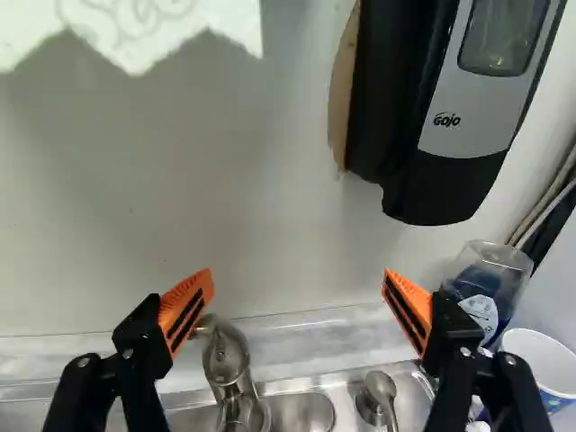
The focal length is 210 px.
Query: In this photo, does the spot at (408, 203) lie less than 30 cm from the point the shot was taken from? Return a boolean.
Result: True
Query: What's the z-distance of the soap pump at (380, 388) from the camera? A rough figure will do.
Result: 30 cm
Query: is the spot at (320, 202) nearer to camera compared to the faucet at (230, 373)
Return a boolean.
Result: False
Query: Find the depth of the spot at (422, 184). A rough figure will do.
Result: 17 cm
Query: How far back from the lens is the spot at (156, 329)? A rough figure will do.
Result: 11 cm
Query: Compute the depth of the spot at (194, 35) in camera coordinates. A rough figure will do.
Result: 18 cm
